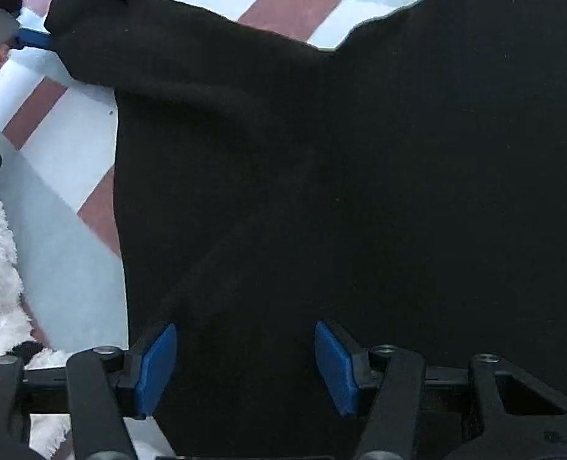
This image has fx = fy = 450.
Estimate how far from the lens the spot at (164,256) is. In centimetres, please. 21.4 cm.
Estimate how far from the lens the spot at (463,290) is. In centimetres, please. 15.8 cm.
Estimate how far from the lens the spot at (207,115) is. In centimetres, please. 23.3 cm.
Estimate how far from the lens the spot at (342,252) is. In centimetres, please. 17.7 cm.
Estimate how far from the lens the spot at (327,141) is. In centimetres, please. 20.5 cm.
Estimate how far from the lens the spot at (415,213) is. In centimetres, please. 17.5 cm.
